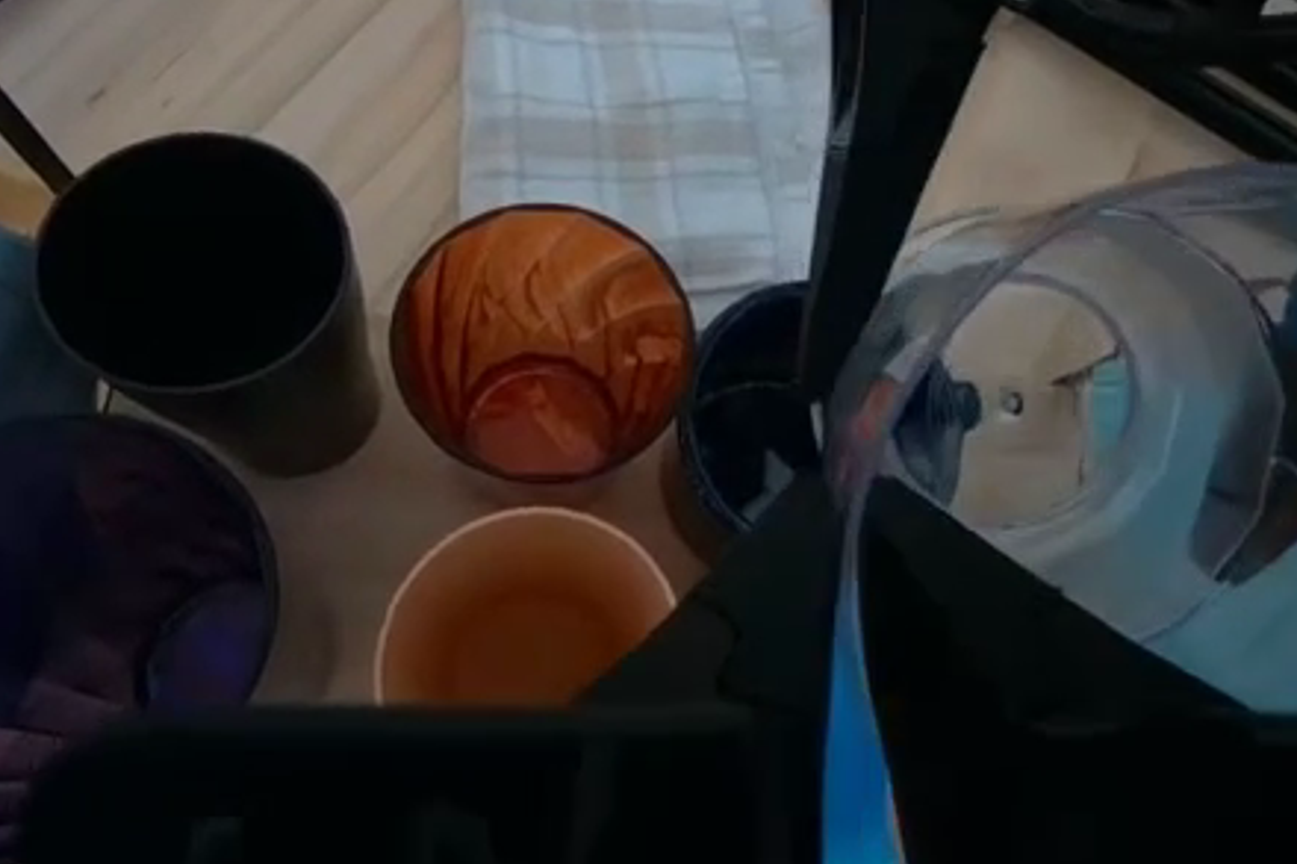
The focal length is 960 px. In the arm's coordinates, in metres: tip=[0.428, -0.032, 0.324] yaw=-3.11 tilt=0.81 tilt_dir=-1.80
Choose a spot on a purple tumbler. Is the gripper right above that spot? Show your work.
Purple tumbler: at (28, 608)
Spot straight below the gripper: (594, 727)
Error right in the image ≈ -0.166 m
Error up in the image ≈ 0.018 m
Image right, in the arm's axes = (cos(yaw), sin(yaw)) = (cos(-3.11), sin(-3.11)) = (-1.000, -0.032)
Image up, in the arm's axes = (-sin(yaw), cos(yaw)) = (0.032, -1.000)
Move = error right × image right + error up × image up = -0.166 × (-1.000, -0.032) + 0.018 × (0.032, -1.000) = (0.167, -0.013) m
New position = tip + move = (0.428, -0.032) + (0.167, -0.013) = (0.595, -0.045) m
Distance to move = √(0.167² + (-0.013)²) = 0.168 m
Lined up (within 0.02 m)? 0.168 ≥ 0.02, so no
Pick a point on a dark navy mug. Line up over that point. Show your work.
Dark navy mug: at (741, 432)
Spot straight below the gripper: (594, 727)
Error right in the image ≈ 0.035 m
Error up in the image ≈ 0.094 m
Image right, in the arm's axes = (cos(yaw), sin(yaw)) = (cos(-3.11), sin(-3.11)) = (-1.000, -0.032)
Image up, in the arm's axes = (-sin(yaw), cos(yaw)) = (0.032, -1.000)
Move = error right × image right + error up × image up = 0.035 × (-1.000, -0.032) + 0.094 × (0.032, -1.000) = (-0.032, -0.095) m
New position = tip + move = (0.428, -0.032) + (-0.032, -0.095) = (0.396, -0.127) m
Distance to move = √((-0.032)² + (-0.095)²) = 0.100 m
Lined up before moving (within 0.02 m)? 0.100 ≥ 0.02, so no
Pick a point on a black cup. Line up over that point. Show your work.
Black cup: at (204, 284)
Spot straight below the gripper: (594, 727)
Error right in the image ≈ -0.142 m
Error up in the image ≈ 0.118 m
Image right, in the arm's axes = (cos(yaw), sin(yaw)) = (cos(-3.11), sin(-3.11)) = (-1.000, -0.032)
Image up, in the arm's axes = (-sin(yaw), cos(yaw)) = (0.032, -1.000)
Move = error right × image right + error up × image up = -0.142 × (-1.000, -0.032) + 0.118 × (0.032, -1.000) = (0.146, -0.113) m
New position = tip + move = (0.428, -0.032) + (0.146, -0.113) = (0.574, -0.145) m
Distance to move = √(0.146² + (-0.113)²) = 0.185 m
Lined up before moving (within 0.02 m)? 0.185 ≥ 0.02, so no
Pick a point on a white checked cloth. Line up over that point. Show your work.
White checked cloth: at (629, 78)
Spot straight below the gripper: (594, 727)
Error right in the image ≈ -0.010 m (measured in the arm's xy plane; from this camera angle, the point appears right of the landing spot)
Error up in the image ≈ 0.305 m
Image right, in the arm's axes = (cos(yaw), sin(yaw)) = (cos(-3.11), sin(-3.11)) = (-1.000, -0.032)
Image up, in the arm's axes = (-sin(yaw), cos(yaw)) = (0.032, -1.000)
Move = error right × image right + error up × image up = -0.010 × (-1.000, -0.032) + 0.305 × (0.032, -1.000) = (0.020, -0.305) m
New position = tip + move = (0.428, -0.032) + (0.020, -0.305) = (0.448, -0.337) m
Distance to move = √(0.020² + (-0.305)²) = 0.306 m
Lined up before moving (within 0.02 m)? 0.306 ≥ 0.02, so no
